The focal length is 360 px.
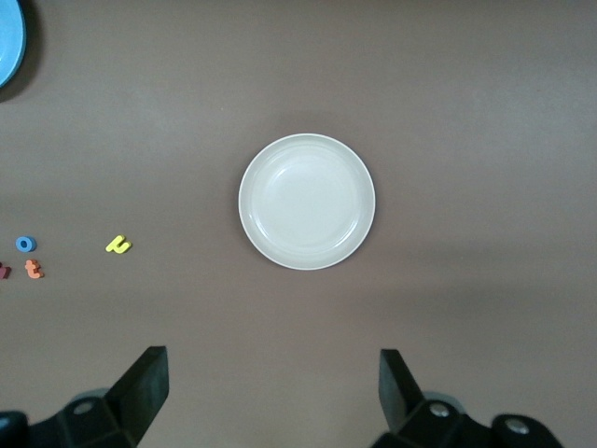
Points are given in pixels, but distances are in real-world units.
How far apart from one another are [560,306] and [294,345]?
16.84 inches

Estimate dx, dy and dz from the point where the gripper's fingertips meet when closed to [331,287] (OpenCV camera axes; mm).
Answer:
(59, 37, 405)

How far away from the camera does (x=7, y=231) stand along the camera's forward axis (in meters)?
0.56

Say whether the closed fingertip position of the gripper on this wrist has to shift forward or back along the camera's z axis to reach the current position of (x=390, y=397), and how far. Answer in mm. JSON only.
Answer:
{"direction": "back", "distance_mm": 34}

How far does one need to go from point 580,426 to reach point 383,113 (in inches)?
24.09

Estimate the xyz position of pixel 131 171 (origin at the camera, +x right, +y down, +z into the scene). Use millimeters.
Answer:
(-257, -82, 544)

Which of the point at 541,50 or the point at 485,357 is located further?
the point at 485,357

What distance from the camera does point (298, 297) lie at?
572mm

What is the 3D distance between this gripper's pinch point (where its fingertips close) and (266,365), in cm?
46.4

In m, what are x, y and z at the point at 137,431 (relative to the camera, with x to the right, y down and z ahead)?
(-0.055, 0.070, 0.121)

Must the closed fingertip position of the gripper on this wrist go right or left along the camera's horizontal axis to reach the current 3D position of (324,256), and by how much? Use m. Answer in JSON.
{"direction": "right", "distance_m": 0.046}

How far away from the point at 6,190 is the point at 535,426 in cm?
69.9

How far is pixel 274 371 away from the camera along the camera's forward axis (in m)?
0.59

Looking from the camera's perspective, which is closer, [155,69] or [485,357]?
[155,69]

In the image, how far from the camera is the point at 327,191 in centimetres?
54.1

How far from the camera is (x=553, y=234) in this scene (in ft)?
1.80

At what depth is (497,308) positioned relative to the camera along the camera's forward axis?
1.868 feet

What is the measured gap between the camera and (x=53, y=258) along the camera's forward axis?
56.9cm

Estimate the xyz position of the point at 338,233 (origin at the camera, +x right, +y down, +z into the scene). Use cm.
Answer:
(5.7, 1.3, 55.0)

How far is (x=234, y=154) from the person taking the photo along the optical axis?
0.54 meters

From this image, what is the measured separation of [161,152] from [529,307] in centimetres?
62.0

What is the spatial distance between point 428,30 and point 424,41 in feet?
0.05

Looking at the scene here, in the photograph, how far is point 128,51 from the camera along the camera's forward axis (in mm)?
516

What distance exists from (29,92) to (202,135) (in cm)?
26.3

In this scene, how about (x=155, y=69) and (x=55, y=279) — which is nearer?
(x=155, y=69)
